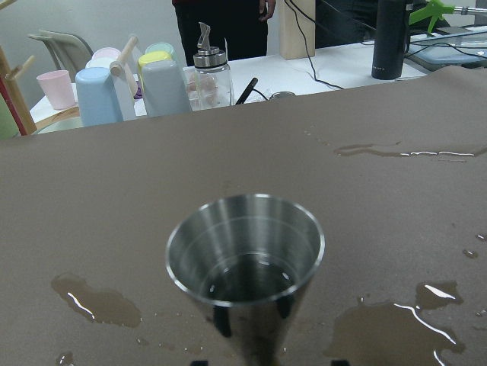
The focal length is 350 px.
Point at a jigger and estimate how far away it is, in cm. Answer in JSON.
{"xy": [246, 255], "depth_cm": 13.4}
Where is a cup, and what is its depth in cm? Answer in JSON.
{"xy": [55, 83], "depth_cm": 87.0}
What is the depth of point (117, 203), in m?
0.34
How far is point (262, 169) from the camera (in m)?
0.37
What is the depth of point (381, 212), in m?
0.29
